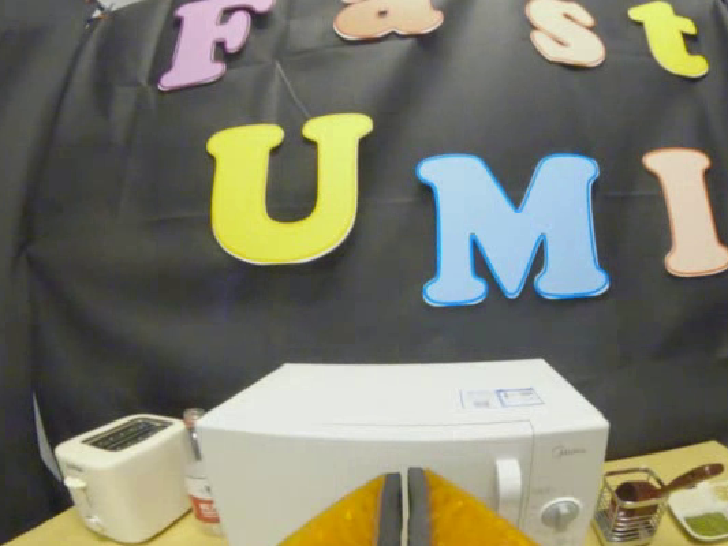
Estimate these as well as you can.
Is it more than 300 millimetres from the camera to point (676, 23)?
yes
Of point (451, 242) and point (149, 27), which sits deeper in the scene?
point (149, 27)
camera to point (616, 365) distance pls
720 millimetres
At what distance from the camera does point (379, 347) appear?
805 millimetres
Is it more than 2000 millimetres from the camera to point (518, 227)?
no
